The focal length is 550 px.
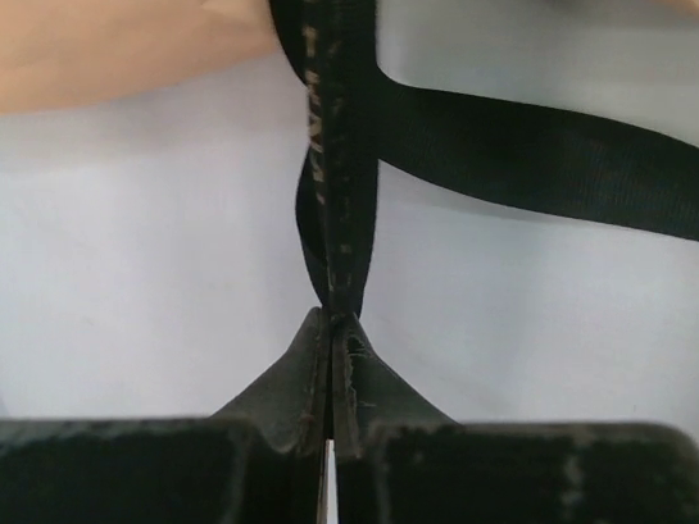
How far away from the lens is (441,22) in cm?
13.3

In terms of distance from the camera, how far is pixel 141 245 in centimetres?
26.1

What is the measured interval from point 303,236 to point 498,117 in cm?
8.2

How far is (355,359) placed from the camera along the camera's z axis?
0.343 feet

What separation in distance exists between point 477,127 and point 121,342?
0.267m

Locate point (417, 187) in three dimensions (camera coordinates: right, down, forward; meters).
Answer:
(0.019, -0.021, 0.159)

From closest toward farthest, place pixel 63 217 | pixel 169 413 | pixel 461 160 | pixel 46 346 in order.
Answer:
pixel 461 160
pixel 63 217
pixel 169 413
pixel 46 346

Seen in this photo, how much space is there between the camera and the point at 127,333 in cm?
31.4

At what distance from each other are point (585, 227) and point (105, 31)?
0.423ft

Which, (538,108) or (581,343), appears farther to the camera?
(581,343)

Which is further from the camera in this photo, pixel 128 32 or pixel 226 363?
pixel 226 363

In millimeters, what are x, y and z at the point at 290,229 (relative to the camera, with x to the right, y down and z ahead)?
(-21, -12, 197)

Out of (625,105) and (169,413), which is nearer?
(625,105)

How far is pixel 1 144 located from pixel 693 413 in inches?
13.18

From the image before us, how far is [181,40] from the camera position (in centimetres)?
13.5

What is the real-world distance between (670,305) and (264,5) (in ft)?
0.394

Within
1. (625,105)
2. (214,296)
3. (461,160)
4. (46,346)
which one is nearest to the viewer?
(625,105)

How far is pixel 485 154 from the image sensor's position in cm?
13.9

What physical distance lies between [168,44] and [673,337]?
14.6cm

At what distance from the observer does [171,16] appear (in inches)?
5.07

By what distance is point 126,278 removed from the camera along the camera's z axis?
0.936ft

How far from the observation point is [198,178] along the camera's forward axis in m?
0.214

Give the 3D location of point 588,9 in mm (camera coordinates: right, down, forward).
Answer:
(50, -53, 115)
